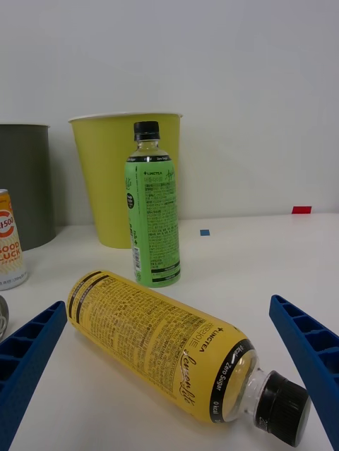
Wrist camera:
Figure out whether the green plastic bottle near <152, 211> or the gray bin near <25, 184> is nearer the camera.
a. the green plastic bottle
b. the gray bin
a
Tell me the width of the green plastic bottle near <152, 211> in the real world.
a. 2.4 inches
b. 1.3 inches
a
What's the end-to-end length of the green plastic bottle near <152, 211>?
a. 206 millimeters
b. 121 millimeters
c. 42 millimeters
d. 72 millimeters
a
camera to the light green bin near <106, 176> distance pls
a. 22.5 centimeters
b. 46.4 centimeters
b
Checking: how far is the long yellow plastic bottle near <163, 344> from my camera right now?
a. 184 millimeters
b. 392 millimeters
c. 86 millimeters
a
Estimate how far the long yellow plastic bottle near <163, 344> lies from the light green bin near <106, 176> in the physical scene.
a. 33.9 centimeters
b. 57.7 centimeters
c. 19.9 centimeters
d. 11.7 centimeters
a
